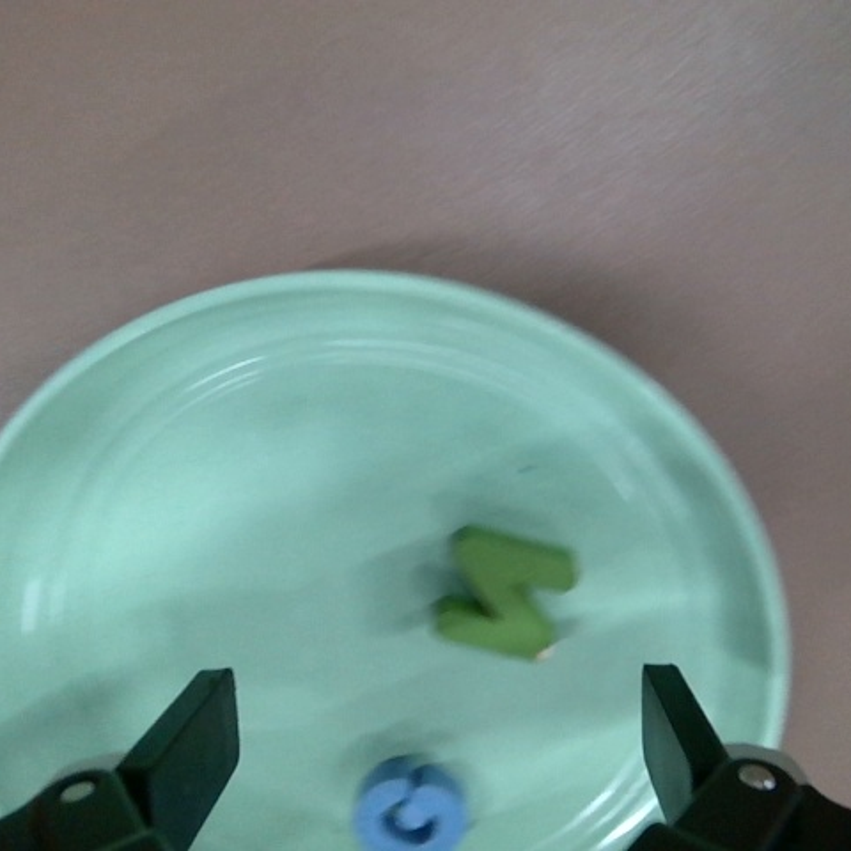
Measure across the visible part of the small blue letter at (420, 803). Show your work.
Physical size ≈ 3.0 cm
Edges: (357, 803), (465, 803)
Size in pixels = 465 - 357 = 108 px
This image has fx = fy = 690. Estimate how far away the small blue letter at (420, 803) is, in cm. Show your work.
Depth = focal length × physical size / size in pixels = 690 × 3.0 / 108 = 19.2 cm
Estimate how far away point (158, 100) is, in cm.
15.2
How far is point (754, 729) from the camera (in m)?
0.163
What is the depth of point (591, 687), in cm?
18.3
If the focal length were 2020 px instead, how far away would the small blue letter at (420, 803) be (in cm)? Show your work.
Depth = focal length × physical size / size in pixels = 2020 × 3.0 / 108 = 56.1 cm
